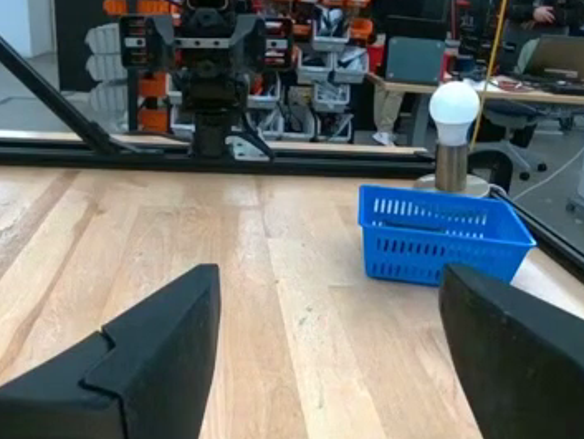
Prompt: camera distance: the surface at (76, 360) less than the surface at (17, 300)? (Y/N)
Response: Y

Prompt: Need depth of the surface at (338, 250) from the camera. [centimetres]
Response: 54.4 centimetres

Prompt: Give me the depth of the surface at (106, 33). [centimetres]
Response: 286.2 centimetres

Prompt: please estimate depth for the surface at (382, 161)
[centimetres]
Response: 81.8 centimetres

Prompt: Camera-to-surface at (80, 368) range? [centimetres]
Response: 6.4 centimetres

